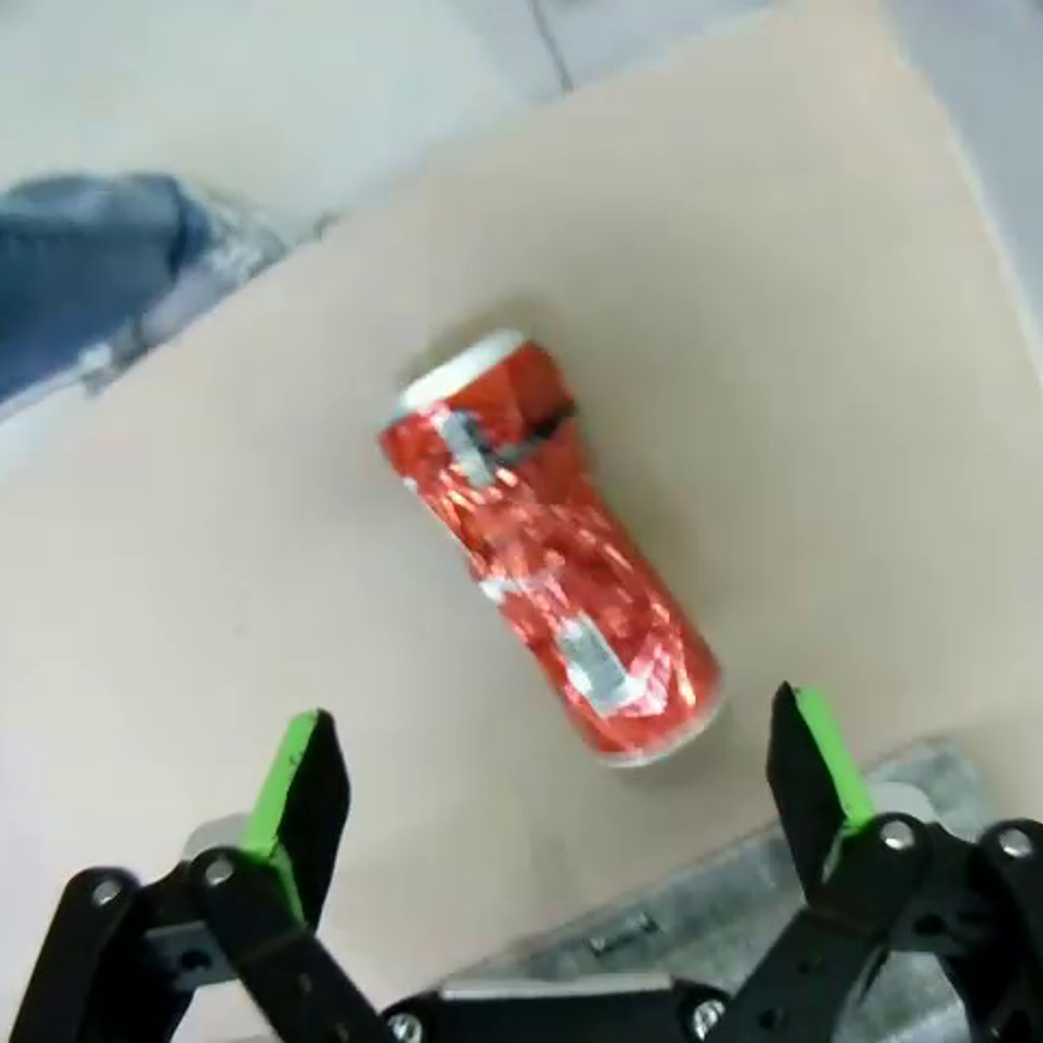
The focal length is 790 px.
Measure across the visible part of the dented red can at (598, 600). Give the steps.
Real span ≈ 13.1 cm
Edges: (441, 365), (690, 737)
Span in the image = √((690 − 441)² + (737 − 365)²) = 448 px
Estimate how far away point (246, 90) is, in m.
0.947
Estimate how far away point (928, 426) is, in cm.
25.0
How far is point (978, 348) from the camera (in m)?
0.242
